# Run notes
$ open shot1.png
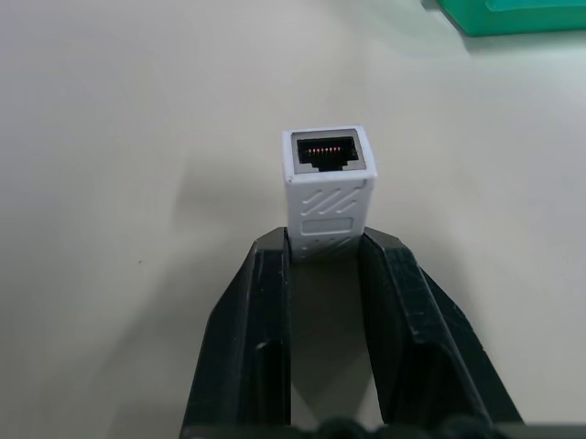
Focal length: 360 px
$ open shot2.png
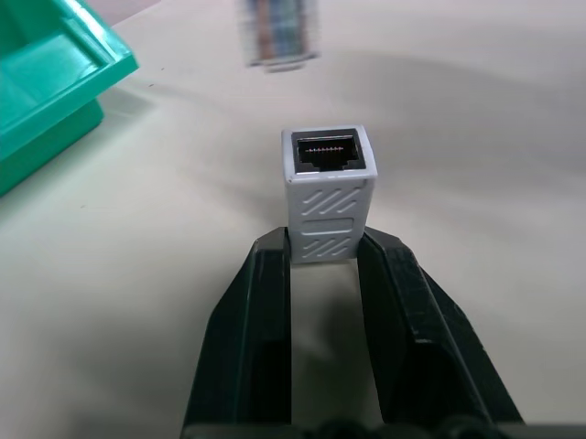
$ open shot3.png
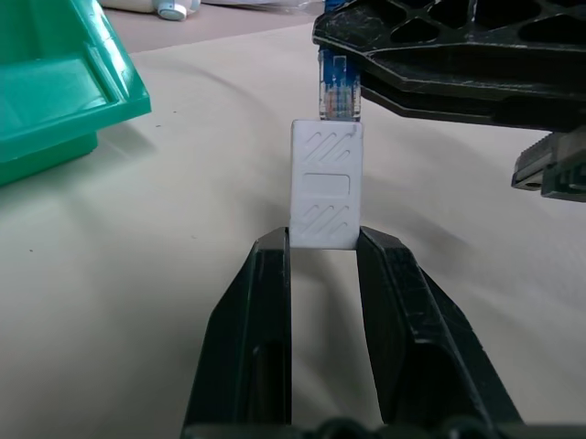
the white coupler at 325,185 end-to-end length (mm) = 34
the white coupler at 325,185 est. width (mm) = 19
